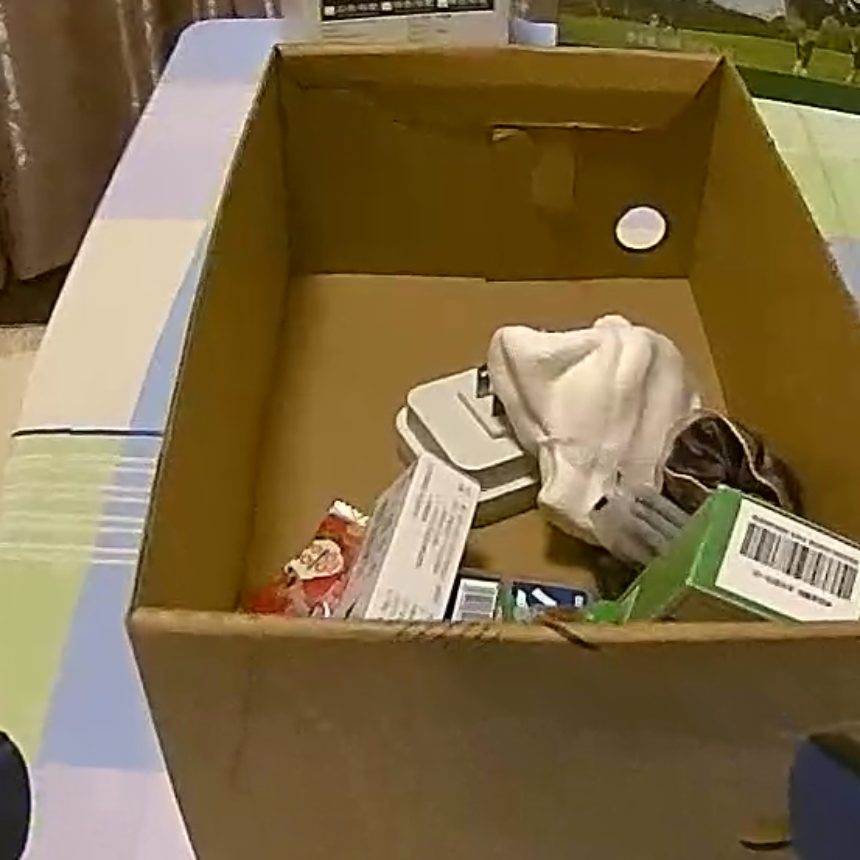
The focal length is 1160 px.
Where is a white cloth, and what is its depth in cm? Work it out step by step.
Location: (594, 403)
Edge pixels: (525, 449), (690, 381)
Span in the image = sqrt((690 - 525)**2 + (449 - 381)**2) = 178 px
Actual span ~ 7.0 cm
Distance = focal length * actual span / span in the image = 1160 * 7.0 / 178 = 45.6 cm
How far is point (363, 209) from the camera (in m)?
0.565
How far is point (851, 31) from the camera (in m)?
0.700
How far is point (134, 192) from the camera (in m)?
0.655
